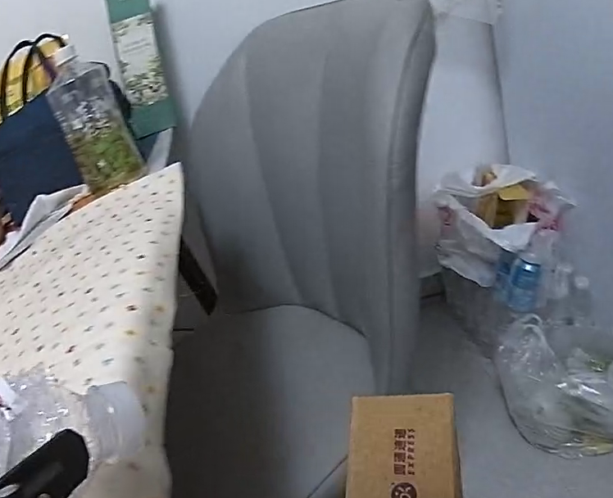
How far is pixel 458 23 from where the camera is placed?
1.062m

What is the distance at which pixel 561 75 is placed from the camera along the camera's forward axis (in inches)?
34.49

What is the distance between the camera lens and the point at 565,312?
0.971 meters

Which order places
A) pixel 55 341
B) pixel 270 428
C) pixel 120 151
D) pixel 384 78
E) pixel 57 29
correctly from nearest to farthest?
pixel 55 341 → pixel 384 78 → pixel 270 428 → pixel 120 151 → pixel 57 29

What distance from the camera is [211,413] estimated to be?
66.6 cm

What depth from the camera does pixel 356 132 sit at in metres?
0.579

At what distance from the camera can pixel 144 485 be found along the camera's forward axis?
24.4cm

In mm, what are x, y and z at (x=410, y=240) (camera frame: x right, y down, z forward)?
(101, -10, 490)

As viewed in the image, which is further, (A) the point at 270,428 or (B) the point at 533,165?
(B) the point at 533,165

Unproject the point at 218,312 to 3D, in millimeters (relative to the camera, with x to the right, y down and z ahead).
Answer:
(-157, 107, 884)

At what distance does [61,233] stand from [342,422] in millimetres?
436

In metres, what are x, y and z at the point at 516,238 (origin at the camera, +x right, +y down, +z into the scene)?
(0.413, -0.034, 0.950)

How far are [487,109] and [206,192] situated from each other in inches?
28.74

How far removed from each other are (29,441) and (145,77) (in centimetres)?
92.2

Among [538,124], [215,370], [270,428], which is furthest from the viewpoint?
[538,124]

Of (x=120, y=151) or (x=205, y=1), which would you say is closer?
(x=120, y=151)

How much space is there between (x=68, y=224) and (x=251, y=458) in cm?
38.7

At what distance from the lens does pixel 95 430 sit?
6.83 inches

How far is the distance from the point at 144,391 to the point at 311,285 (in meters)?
0.499

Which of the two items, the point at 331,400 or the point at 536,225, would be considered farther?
the point at 536,225

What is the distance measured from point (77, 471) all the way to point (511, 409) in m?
0.950

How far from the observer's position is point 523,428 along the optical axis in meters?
0.903

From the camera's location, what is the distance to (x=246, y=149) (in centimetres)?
76.6
